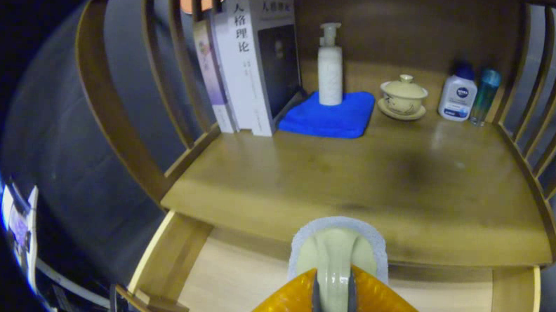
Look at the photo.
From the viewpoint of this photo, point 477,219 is 6.5 in away.
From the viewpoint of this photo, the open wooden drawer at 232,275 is 11.6 in away.
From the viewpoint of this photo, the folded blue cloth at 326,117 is 14.1 in away.
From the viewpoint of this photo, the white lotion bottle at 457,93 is 11.7 in away.
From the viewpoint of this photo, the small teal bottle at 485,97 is 10.6 in away.
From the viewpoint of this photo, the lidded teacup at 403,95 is 12.4 in away.
